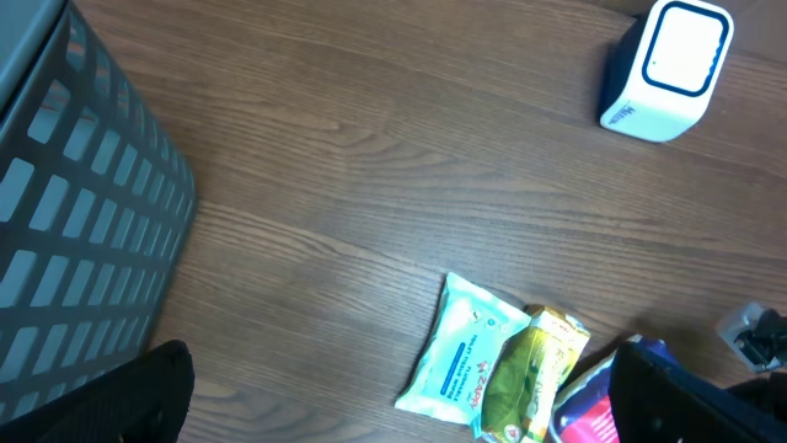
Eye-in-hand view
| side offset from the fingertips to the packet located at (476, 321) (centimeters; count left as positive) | -7.5 |
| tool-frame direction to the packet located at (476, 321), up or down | down |
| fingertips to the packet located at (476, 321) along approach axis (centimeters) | 22.4 |
